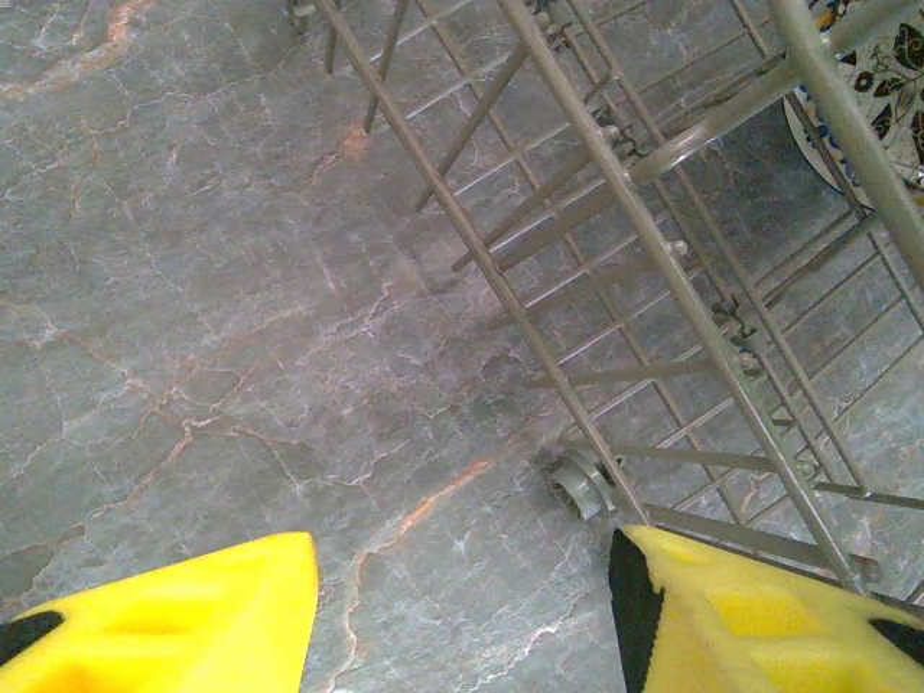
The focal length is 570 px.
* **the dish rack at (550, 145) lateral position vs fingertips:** 5 centimeters to the right.
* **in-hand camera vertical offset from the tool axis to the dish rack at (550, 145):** 4 centimeters up.
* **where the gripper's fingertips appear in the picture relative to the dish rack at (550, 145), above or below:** Below.
